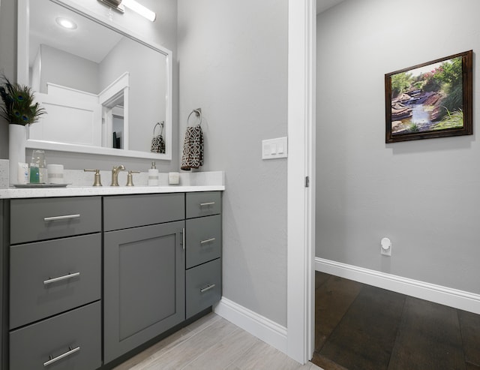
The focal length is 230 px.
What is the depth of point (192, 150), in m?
1.659
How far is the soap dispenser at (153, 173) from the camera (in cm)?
164.8
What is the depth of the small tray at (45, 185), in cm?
100.4
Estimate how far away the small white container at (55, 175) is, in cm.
123.5
